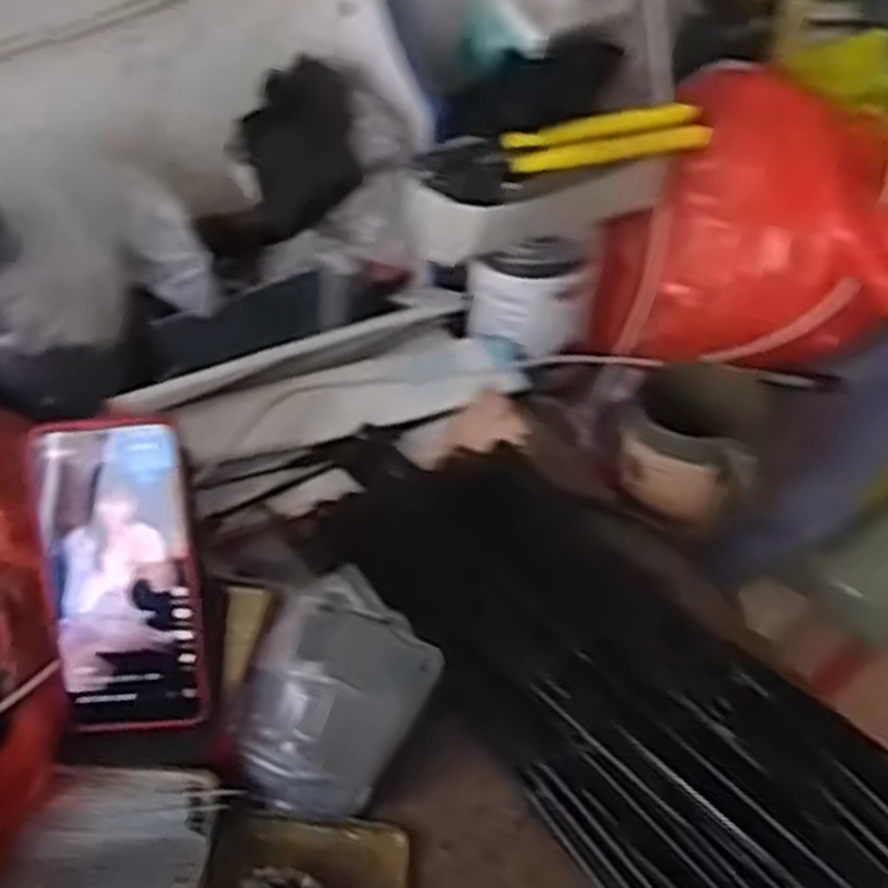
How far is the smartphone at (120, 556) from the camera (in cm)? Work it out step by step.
Opposite edges: (100, 420), (145, 730)
Physical size parallel to the image plane ≈ 16.2 cm
Apparent size = √((145 - 100)² + (730 - 420)²) = 313 px
Focal length ≈ 1030 px
Depth = focal length × physical size / apparent size = 1030 × 16.2 / 313 = 53.3 cm
